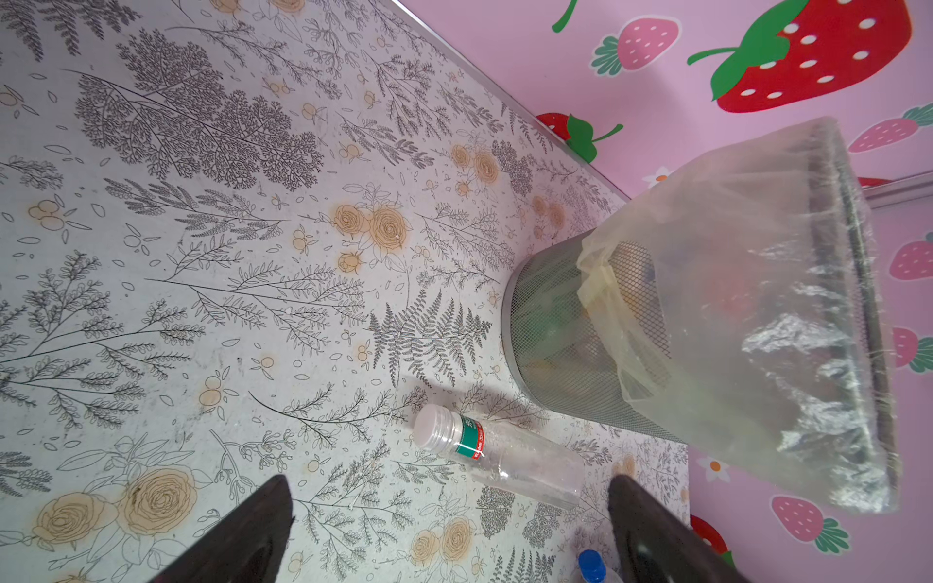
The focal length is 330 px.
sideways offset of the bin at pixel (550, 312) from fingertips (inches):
right by 4.0
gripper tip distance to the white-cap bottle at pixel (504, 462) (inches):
9.4
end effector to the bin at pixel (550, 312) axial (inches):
9.5
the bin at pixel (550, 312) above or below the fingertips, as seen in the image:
above
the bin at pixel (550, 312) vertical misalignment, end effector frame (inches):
down by 3.0
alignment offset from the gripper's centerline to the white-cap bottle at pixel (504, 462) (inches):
right by 1.8 / down by 7.0
